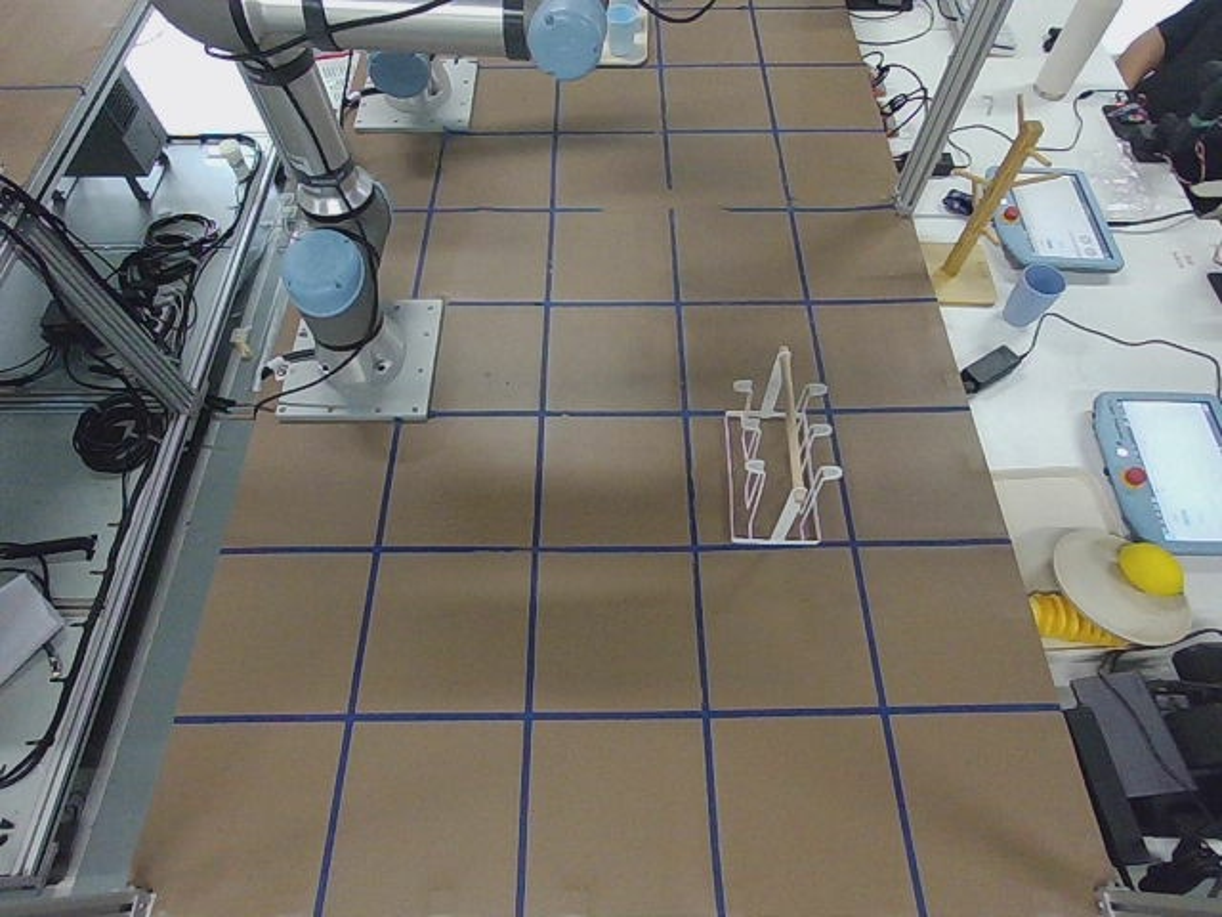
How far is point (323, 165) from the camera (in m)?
1.001
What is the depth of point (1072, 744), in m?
0.921
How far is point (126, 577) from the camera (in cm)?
174.1
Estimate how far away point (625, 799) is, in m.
0.893
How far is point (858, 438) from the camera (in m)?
1.151
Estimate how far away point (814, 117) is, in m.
1.564
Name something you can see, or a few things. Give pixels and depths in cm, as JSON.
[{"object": "black power adapter", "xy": [1003, 360], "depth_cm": 130.3}, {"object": "yellow spiral toy", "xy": [1054, 618], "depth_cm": 104.2}, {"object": "yellow lemon", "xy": [1150, 566], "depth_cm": 104.2}, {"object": "wooden mug tree stand", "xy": [961, 270], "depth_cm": 140.6}, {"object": "white wire cup rack", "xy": [776, 478], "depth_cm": 111.5}, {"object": "blue cup on desk", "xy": [1039, 285], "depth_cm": 131.0}]
